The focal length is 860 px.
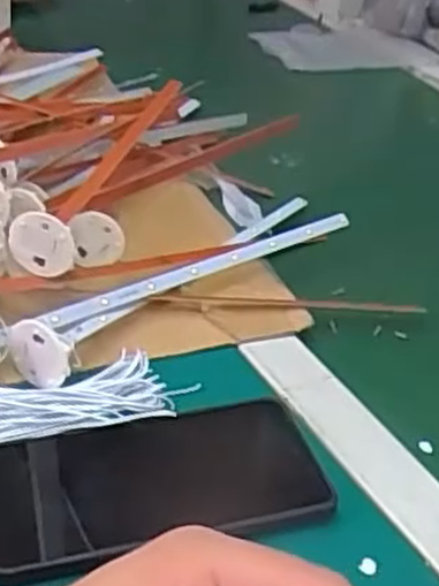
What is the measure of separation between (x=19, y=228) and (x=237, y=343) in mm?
140

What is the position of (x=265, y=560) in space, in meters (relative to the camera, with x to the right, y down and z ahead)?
(0.012, 0.070, 0.223)

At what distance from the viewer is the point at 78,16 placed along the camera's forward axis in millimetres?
907

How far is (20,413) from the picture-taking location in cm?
41.9

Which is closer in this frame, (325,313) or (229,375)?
(229,375)

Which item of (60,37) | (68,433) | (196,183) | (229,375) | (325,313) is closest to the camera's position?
(68,433)

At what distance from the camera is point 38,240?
47.2 cm

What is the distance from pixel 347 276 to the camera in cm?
58.7

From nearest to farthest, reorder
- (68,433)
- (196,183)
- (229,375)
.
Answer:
(68,433) < (229,375) < (196,183)

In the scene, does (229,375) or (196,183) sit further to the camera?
(196,183)

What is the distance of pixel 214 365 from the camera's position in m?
0.48

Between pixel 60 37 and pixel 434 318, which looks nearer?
pixel 434 318

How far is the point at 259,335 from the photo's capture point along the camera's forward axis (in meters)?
0.51

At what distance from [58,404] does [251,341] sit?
0.13 m

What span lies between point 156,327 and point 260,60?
0.47 m

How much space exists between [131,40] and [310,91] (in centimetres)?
19.4

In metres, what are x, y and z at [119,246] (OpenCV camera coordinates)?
(-0.062, -0.028, 0.529)

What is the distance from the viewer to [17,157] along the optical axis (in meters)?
0.54

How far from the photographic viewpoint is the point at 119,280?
19.93 inches

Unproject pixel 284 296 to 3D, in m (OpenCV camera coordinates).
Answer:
(0.040, 0.003, 0.538)

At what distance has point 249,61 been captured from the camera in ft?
2.94

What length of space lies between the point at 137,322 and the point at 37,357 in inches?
2.96

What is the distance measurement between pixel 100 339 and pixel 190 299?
6.8cm
